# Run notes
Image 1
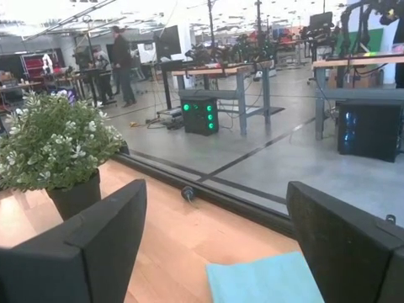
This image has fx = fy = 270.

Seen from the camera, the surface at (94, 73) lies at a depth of 13 feet.
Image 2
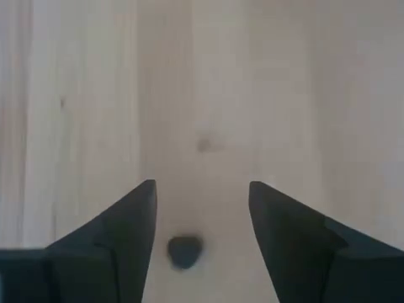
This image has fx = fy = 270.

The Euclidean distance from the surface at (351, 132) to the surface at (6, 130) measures 1 foot.
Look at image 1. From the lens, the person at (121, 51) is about 13 feet away.
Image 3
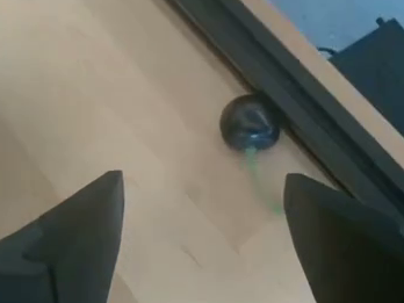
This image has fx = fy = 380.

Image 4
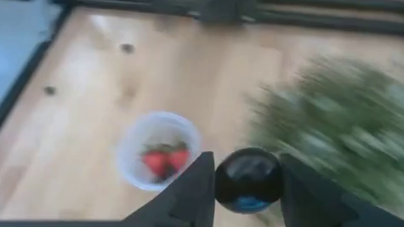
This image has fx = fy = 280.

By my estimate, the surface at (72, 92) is 2 feet from the camera.
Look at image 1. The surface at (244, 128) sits 11 feet from the camera.
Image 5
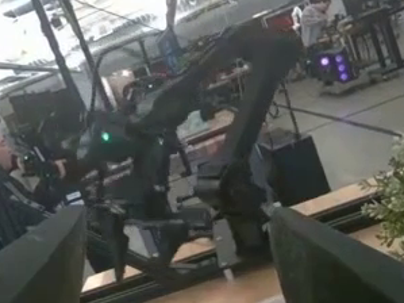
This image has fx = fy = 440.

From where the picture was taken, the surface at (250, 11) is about 15 feet away.
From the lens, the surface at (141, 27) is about 15 feet away.
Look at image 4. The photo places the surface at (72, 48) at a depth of 2 feet.
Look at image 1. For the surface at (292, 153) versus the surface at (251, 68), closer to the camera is the surface at (292, 153).
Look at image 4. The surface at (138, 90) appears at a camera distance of 2 feet.
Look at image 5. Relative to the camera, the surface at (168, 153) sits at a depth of 2 feet.
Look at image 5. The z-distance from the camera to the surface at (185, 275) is 2 feet.
